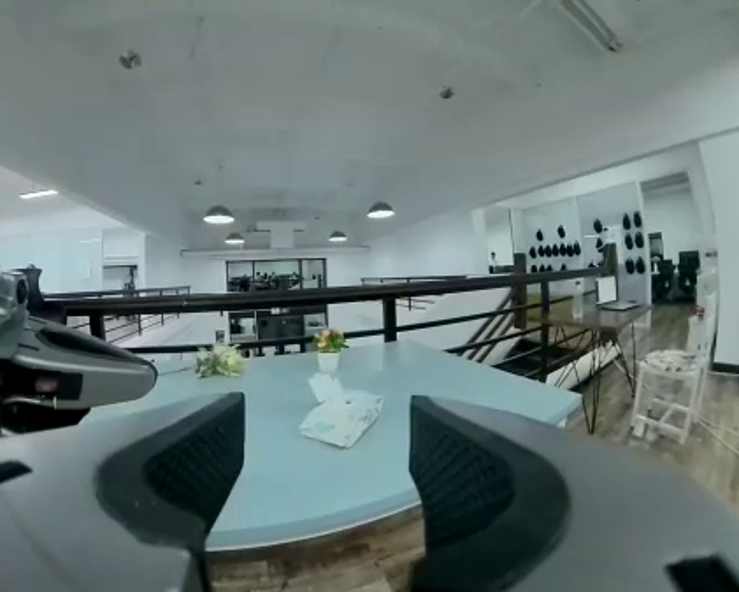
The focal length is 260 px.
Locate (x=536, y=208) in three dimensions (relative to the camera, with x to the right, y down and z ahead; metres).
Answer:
(3.358, -1.655, 4.780)

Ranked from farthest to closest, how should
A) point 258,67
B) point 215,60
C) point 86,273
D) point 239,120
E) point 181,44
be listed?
1. point 86,273
2. point 239,120
3. point 258,67
4. point 215,60
5. point 181,44

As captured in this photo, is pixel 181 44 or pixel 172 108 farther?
pixel 172 108

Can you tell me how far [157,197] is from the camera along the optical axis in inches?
147.81

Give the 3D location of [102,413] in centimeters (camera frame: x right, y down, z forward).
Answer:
(-60.6, 30.0, 41.2)

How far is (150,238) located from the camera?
4.386 meters

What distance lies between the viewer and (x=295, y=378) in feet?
2.548

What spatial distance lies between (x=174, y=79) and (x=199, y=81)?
28.4 centimetres

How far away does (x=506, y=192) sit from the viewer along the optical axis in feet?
11.521

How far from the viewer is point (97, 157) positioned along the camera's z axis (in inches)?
78.04

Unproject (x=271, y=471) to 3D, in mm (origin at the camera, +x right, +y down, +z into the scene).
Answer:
(-147, 286, 368)

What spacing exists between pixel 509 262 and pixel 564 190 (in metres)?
1.695

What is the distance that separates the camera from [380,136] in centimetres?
385.8

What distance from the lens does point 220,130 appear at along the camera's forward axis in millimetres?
3008

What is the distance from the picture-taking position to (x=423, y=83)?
272.9cm

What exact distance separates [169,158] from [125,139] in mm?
990

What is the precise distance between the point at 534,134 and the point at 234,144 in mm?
4377

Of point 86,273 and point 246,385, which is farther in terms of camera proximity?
point 86,273

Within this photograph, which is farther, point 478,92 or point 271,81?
point 478,92

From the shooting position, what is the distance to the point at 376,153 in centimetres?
440.4

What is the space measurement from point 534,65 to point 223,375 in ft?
13.825

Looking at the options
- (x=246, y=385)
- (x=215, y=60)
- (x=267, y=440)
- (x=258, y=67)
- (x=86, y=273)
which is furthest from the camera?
(x=86, y=273)

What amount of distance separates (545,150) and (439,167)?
1972 mm
